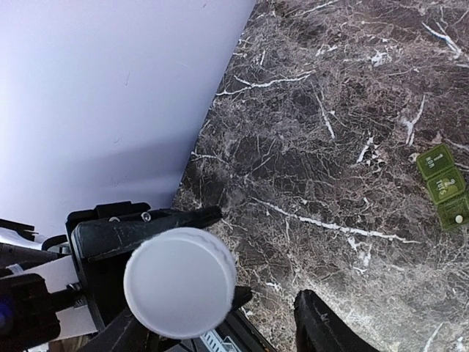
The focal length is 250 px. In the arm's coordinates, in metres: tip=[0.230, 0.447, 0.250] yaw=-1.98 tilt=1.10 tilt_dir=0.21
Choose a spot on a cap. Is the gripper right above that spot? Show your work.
Cap: pixel (179, 281)
Where the gripper would land: (383, 268)
Offset right in the picture ≈ 0.023 m (as if seen from straight overhead; perspective puts the point's pixel left of the landing spot)
Offset up in the picture ≈ 0.012 m (as if seen from straight overhead; perspective puts the point's pixel below the landing spot)
Picture right, in the arm's axes = (cos(yaw), sin(yaw)) = (cos(-1.98), sin(-1.98)) = (-0.398, -0.917)
Picture up, in the arm's axes = (-sin(yaw), cos(yaw)) = (0.917, -0.398)
Move = offset right × picture right + offset up × picture up = 0.023 × (-0.398, -0.917) + 0.012 × (0.917, -0.398) = (0.002, -0.026) m
New position = tip + move = (0.230, 0.447) + (0.002, -0.026) = (0.232, 0.421) m
Length of the move = √(0.002² + (-0.026)²) = 0.026 m
Lined up (within 0.02 m)? 0.026 ≥ 0.02, so no
